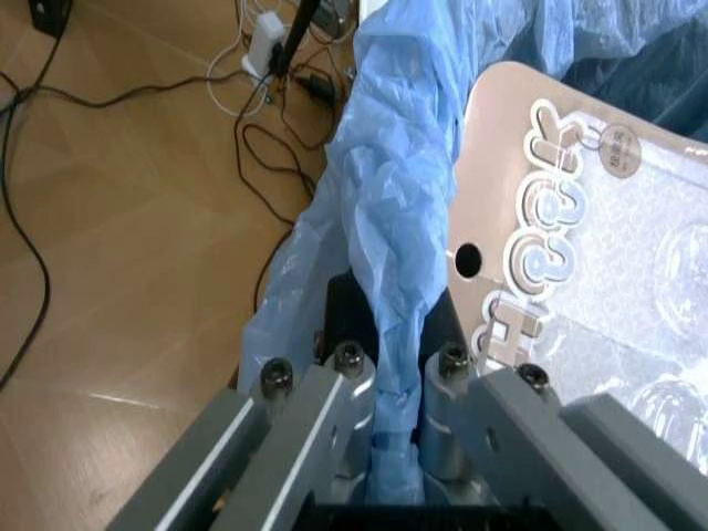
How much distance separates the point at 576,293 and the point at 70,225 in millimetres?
965

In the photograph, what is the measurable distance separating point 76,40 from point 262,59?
0.484 m

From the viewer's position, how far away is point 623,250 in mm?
125

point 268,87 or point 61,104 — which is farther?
point 268,87

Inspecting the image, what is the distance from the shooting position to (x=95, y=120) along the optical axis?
0.882 metres

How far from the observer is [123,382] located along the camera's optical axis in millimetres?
725

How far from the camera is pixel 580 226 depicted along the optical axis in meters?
0.120

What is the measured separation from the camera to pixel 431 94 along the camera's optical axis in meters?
0.097

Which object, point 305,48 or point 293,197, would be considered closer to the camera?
point 293,197

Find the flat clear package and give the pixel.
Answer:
(586, 253)

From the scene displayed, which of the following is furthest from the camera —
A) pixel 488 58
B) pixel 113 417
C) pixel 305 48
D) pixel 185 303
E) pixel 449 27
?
pixel 305 48

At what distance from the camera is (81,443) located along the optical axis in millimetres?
665

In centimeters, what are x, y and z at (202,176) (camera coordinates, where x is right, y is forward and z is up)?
(-40.1, 96.5, 18.9)

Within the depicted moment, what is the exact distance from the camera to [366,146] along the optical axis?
0.093m

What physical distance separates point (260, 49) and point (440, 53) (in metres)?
1.153

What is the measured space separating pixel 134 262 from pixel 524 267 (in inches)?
34.98

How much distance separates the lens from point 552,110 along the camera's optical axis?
118 millimetres

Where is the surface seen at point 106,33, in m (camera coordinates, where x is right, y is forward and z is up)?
(-0.674, 0.975, 0.489)
